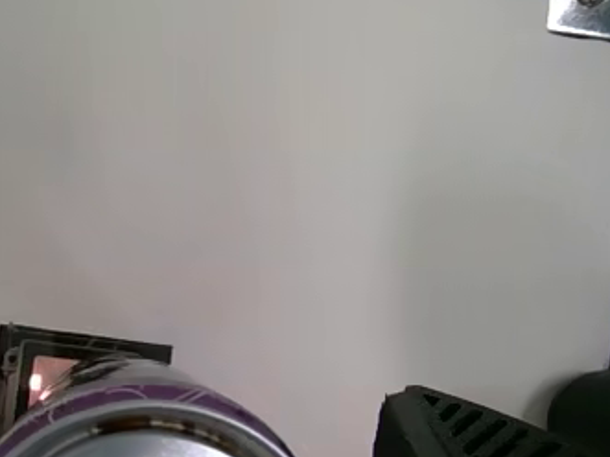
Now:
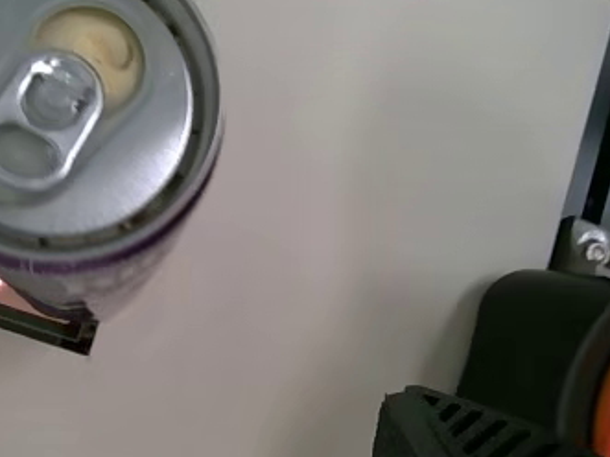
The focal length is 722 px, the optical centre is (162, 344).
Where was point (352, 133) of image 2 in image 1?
[385, 253]
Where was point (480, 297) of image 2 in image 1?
[547, 405]
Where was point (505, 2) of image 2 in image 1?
[525, 75]
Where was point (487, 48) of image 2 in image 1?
[514, 130]
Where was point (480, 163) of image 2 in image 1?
[524, 256]
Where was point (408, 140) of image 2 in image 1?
[445, 249]
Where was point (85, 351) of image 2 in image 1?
out of view
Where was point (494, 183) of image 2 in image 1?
[543, 275]
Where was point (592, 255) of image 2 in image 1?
out of view
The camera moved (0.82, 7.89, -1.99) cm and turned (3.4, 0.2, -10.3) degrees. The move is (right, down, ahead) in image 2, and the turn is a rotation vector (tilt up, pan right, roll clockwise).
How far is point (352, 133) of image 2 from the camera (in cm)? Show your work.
Same point in image 1: (385, 253)
Lens distortion: small
Corrected for the turn = (385, 253) rotated by (-3.4, -0.2, 10.3) degrees = (390, 337)
Shift in y = 337 − 133 = 204 px
Pixels from centre = 337 − 344 = -7 px
Depth = (focal length × move down − pixels from centre × move ahead) / shift = (722 × 7.89 − (-7) × (-1.99)) / 204 = (5696.58 − 13.93) / 204 = 5682.65 / 204 = 27.9 cm
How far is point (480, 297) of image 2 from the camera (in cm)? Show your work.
Same point in image 1: (547, 405)
Lens distortion: small
Corrected for the turn = (547, 405) rotated by (-3.4, -0.2, 10.3) degrees = (526, 516)
Shift in y = 516 − 297 = 219 px
Pixels from centre = 516 − 344 = 172 px
Depth = (focal length × move down − pixels from centre × move ahead) / shift = (722 × 7.89 − 172 × (-1.99)) / 219 = (5696.58 − (-342.28)) / 219 = 6038.86 / 219 = 27.6 cm
